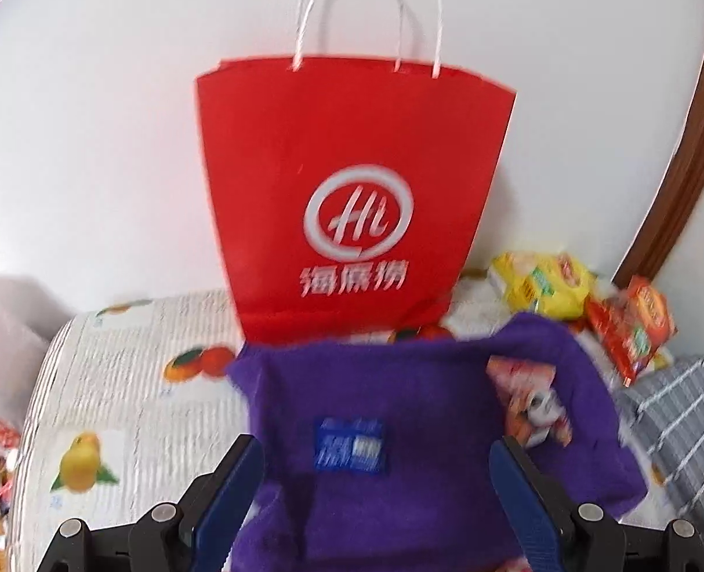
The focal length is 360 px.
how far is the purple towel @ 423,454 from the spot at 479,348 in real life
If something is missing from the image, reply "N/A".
Around 4.9 in, point to point.
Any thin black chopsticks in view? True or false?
False
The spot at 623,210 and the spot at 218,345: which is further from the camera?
The spot at 623,210 is further away.
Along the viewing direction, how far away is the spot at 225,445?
About 10.8 in from the camera.
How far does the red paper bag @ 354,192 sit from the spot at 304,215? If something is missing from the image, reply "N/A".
Around 1.6 in, point to point.
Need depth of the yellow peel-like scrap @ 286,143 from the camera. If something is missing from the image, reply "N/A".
N/A
